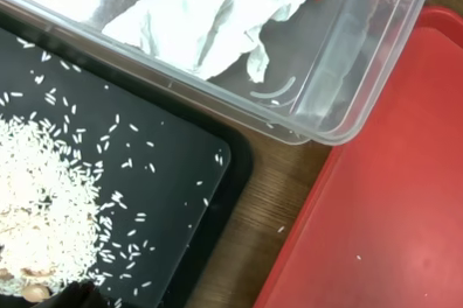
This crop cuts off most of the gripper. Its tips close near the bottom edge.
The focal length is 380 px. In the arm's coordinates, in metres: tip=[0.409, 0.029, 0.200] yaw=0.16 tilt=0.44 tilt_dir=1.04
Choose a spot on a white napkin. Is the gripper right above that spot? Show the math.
White napkin: pixel (192, 26)
Spot straight below the gripper: (209, 179)
Error right in the image ≈ -0.012 m
Error up in the image ≈ 0.105 m
Image right, in the arm's axes = (cos(yaw), sin(yaw)) = (cos(0.16), sin(0.16)) = (0.987, 0.159)
Image up, in the arm's axes = (-sin(yaw), cos(yaw)) = (-0.159, 0.987)
Move = error right × image right + error up × image up = -0.012 × (0.987, 0.159) + 0.105 × (-0.159, 0.987) = (-0.029, 0.102) m
Target = tip + move = (0.409, 0.029) + (-0.029, 0.102) = (0.380, 0.131) m
Distance to move = √((-0.029)² + 0.102²) = 0.106 m
Lined up (within 0.02 m)? 0.106 ≥ 0.02, so no
